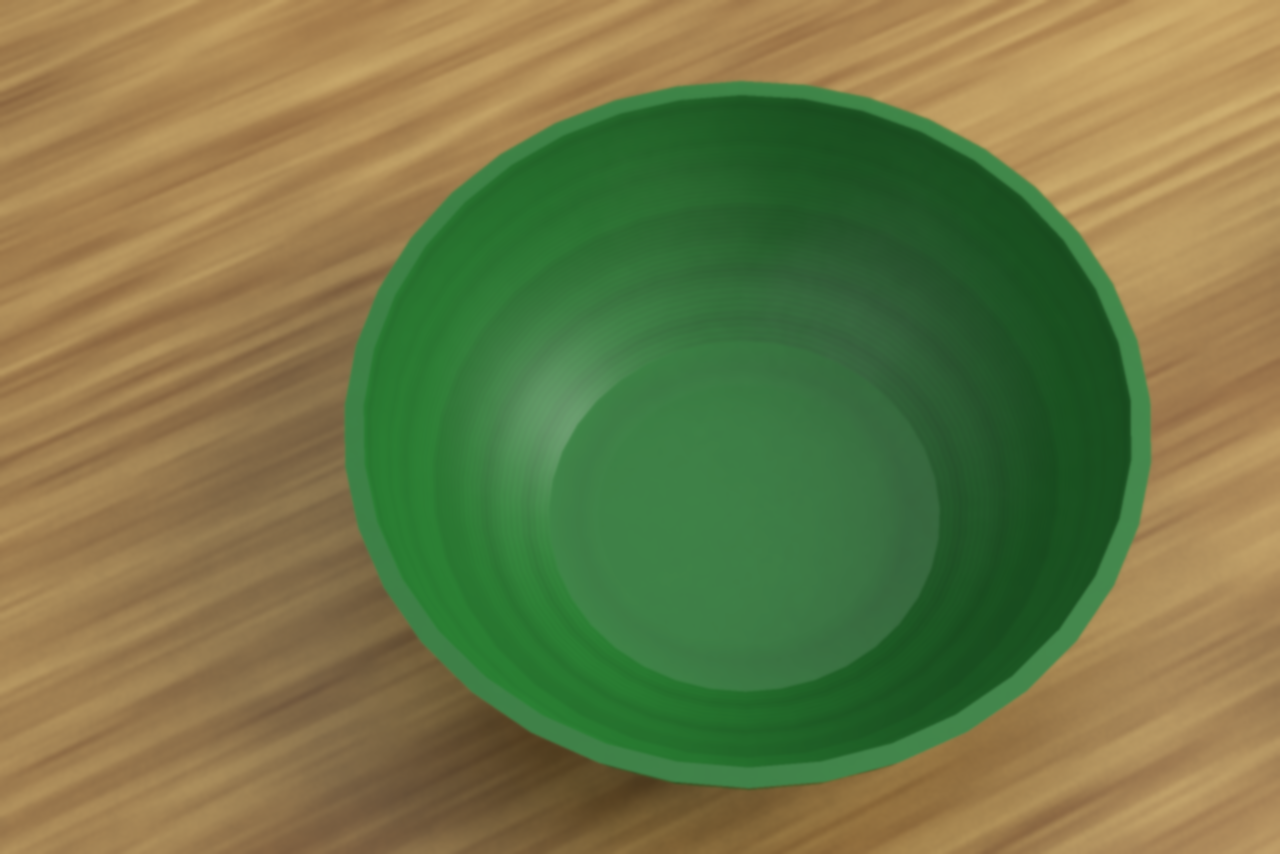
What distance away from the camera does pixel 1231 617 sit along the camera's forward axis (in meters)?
0.36

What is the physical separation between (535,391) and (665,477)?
1.05 inches

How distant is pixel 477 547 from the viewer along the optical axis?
35.6 cm

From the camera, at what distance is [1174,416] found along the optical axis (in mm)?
380

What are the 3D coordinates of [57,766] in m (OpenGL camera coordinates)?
(-0.095, -0.055, -0.356)

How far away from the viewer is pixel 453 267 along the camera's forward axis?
0.36 metres

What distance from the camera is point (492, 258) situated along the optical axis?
367 millimetres

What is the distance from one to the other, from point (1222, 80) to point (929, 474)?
105 mm

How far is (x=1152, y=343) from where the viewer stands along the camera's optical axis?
38.7 cm

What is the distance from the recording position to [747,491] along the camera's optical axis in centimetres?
37.2

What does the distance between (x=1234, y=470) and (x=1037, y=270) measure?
0.172 ft

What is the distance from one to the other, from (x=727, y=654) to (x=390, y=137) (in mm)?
125

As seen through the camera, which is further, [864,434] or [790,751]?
[864,434]

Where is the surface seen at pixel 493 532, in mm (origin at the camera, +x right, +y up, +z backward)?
(-24, -17, -361)

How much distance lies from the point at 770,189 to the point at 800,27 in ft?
0.20

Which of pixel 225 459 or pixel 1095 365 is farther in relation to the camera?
pixel 225 459

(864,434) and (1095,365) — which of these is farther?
(864,434)

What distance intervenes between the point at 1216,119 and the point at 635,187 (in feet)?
0.38

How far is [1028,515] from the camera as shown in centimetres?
35.4

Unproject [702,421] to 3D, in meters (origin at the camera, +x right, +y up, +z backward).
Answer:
(0.011, 0.001, -0.378)

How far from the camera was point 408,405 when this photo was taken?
353 mm
